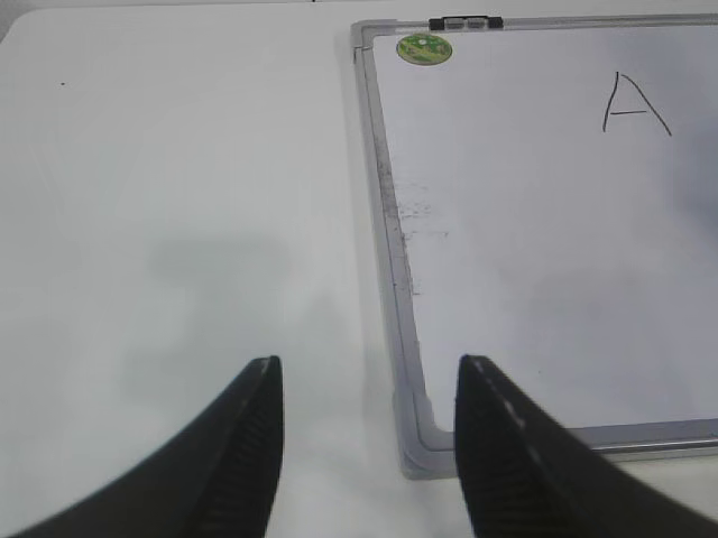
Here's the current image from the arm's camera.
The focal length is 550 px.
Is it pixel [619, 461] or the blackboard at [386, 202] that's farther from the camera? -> blackboard at [386, 202]
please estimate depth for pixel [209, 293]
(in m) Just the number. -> 0.368
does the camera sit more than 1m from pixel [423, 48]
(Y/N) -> N
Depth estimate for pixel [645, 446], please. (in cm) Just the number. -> 29.8
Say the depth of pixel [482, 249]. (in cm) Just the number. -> 38.2
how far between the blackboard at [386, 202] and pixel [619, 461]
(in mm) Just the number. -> 220
